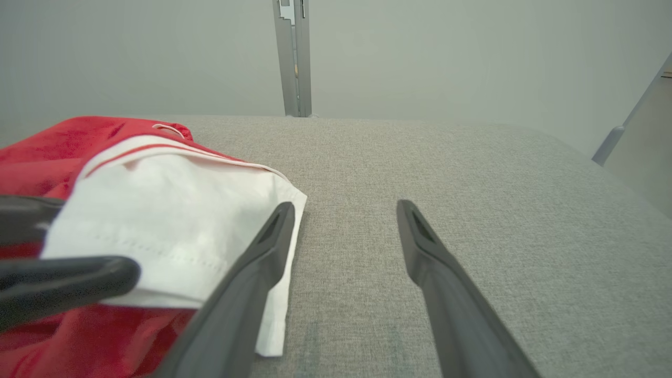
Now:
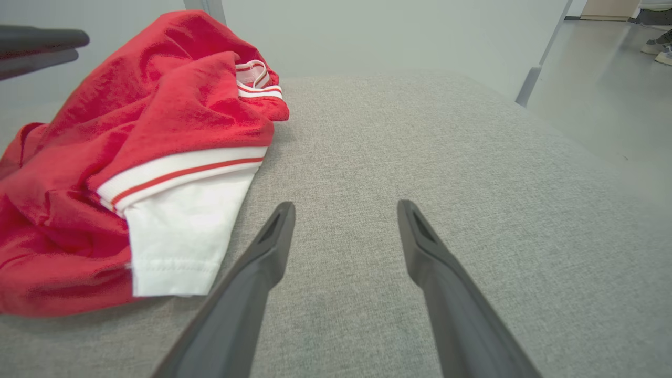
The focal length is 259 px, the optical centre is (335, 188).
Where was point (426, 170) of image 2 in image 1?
[534, 256]
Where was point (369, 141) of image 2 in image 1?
[466, 209]
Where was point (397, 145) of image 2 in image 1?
[498, 219]
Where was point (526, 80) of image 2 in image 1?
[606, 140]
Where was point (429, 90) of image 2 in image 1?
[521, 153]
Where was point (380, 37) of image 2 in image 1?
[455, 82]
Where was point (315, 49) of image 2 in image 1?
[388, 88]
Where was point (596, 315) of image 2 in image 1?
out of view
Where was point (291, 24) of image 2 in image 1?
[368, 63]
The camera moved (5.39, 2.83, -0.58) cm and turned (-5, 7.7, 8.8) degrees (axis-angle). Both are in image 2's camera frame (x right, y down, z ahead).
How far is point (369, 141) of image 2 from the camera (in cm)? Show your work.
Same point in image 1: (466, 209)
Lens distortion: small
Corrected for the turn = (466, 209) rotated by (5, -7.7, -8.8) degrees = (425, 169)
Disparity in x = 425 - 369 = 56 px
Pixels from centre = 425 - 335 = 90 px
Depth = (focal length × move right - pixels from centre × move ahead) / disparity = (259 × 5.39 - 90 × (-0.58)) / 56 = (1396.01 - (-52.2)) / 56 = 1448.21 / 56 = 25.9 cm
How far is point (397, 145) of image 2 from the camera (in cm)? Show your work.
Same point in image 1: (498, 219)
Lens distortion: small
Corrected for the turn = (498, 219) rotated by (5, -7.7, -8.8) degrees = (454, 174)
Disparity in x = 454 - 397 = 57 px
Pixels from centre = 454 - 335 = 119 px
Depth = (focal length × move right - pixels from centre × move ahead) / disparity = (259 × 5.39 - 119 × (-0.58)) / 57 = (1396.01 - (-69.02)) / 57 = 1465.03 / 57 = 25.7 cm
